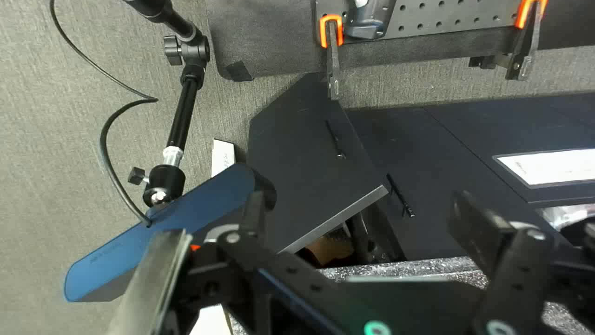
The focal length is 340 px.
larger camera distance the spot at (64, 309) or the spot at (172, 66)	The spot at (64, 309)
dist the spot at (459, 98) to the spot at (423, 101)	0.14 meters
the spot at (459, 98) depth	1.33 meters
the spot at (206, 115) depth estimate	1.30 meters
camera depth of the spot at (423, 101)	1.33 meters
